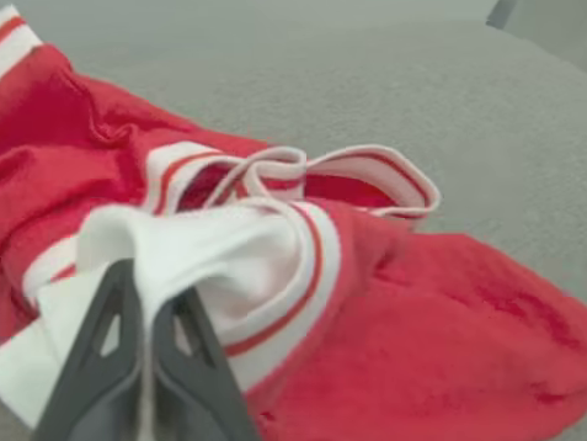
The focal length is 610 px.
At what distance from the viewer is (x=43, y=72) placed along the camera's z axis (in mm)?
151

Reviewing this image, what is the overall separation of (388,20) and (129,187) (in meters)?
0.915

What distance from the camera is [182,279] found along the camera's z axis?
0.096 m

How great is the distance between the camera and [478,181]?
0.410 meters

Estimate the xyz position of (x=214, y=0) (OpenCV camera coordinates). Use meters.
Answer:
(-0.097, -0.272, 0.757)

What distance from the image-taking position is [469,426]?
0.812 feet

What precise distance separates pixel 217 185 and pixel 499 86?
1.414ft

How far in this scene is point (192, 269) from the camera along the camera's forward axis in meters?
0.098

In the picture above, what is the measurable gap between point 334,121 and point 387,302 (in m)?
0.190

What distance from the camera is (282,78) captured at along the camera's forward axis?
45.4cm

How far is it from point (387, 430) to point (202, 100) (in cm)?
24.9

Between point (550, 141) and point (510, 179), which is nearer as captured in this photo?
point (510, 179)

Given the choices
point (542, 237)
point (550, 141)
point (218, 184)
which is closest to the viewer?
point (218, 184)

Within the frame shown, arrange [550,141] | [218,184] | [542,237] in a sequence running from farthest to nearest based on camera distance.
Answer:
[550,141]
[542,237]
[218,184]

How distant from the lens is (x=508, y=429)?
10.14 inches

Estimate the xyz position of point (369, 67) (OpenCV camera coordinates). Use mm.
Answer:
(56, -120, 508)

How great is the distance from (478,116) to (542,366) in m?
0.252

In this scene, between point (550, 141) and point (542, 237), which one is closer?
point (542, 237)

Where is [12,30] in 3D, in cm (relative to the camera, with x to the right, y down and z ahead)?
(-7.4, -5.2, 15.2)

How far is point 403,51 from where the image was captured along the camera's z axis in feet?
1.816

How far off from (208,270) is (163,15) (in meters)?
0.682

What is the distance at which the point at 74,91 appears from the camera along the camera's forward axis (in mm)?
157
